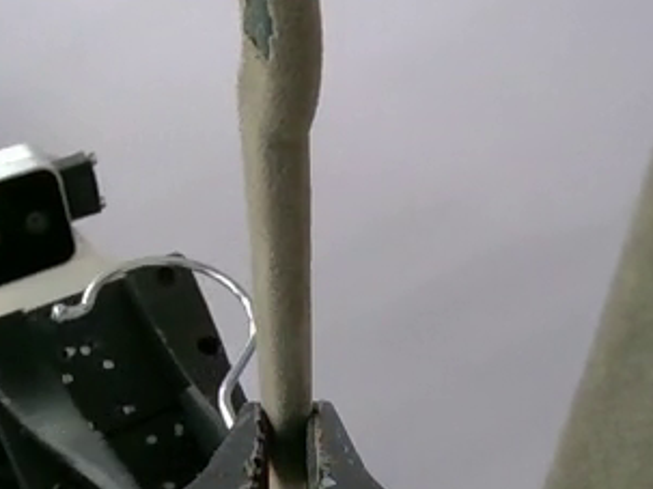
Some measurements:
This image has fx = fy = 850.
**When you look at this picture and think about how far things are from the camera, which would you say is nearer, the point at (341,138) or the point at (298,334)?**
the point at (298,334)

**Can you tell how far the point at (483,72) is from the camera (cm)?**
56.8 cm

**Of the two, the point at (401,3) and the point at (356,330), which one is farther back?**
the point at (356,330)

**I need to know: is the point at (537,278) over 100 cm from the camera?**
nope

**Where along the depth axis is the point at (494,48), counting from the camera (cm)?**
56.1 cm

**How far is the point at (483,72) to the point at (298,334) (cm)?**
47.9 cm

